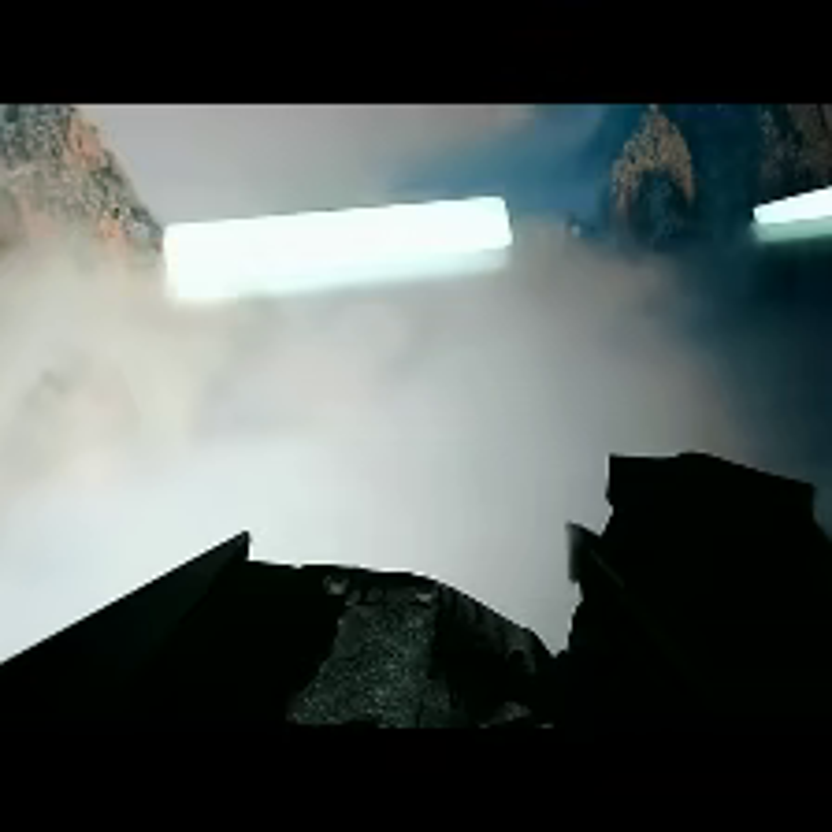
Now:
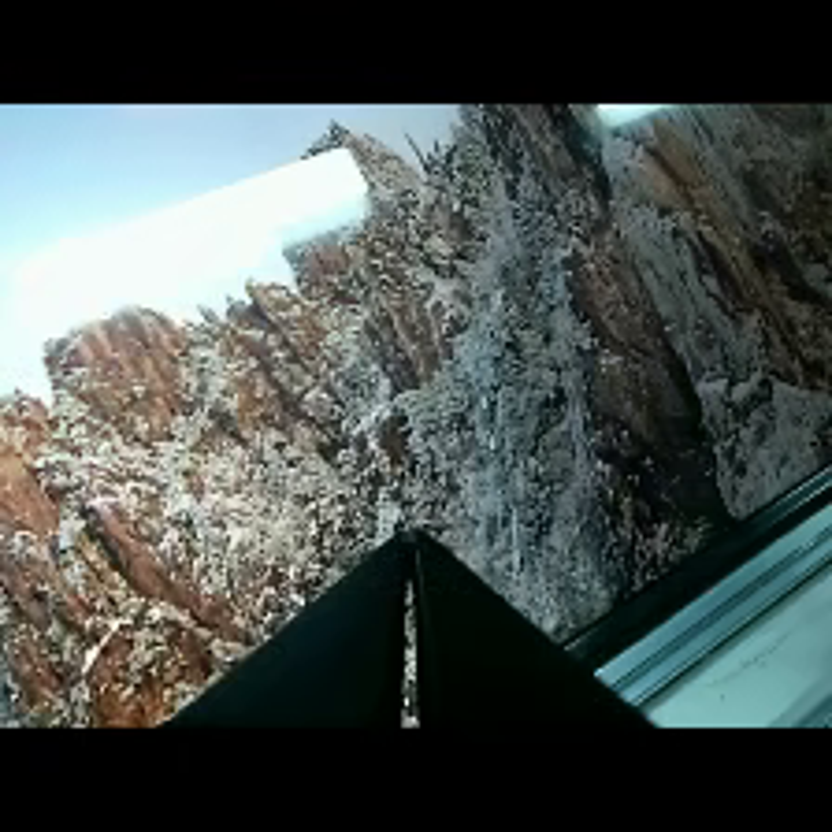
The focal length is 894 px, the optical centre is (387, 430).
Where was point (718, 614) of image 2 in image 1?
out of view
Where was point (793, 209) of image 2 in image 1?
out of view
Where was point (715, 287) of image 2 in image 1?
out of view
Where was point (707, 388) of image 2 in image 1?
out of view
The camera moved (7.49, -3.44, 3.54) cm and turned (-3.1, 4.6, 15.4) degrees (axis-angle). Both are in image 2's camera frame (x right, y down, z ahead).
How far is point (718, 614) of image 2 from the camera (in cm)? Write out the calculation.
Same point in image 1: out of view, so can't triangulate
Depth by eye ≈ 65.6 cm
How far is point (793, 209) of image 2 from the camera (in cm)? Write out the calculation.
Same point in image 1: out of view, so can't triangulate
Depth by eye ≈ 75.1 cm
